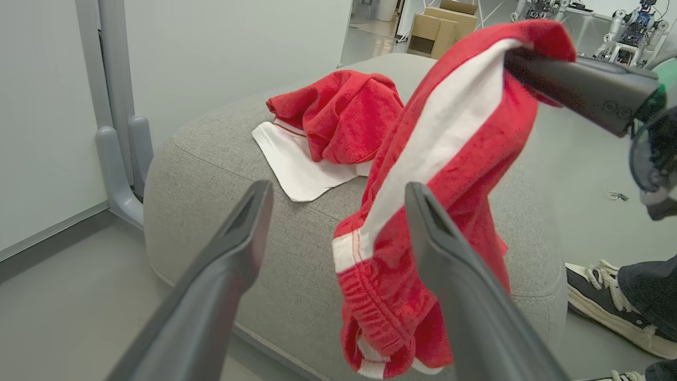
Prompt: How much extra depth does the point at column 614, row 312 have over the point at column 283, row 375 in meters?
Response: 0.234

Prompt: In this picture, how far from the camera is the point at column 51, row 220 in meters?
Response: 0.566

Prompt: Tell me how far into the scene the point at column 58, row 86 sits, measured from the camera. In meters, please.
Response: 0.493

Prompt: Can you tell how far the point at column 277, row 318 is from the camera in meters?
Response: 0.402

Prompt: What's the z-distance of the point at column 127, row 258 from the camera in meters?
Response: 0.643

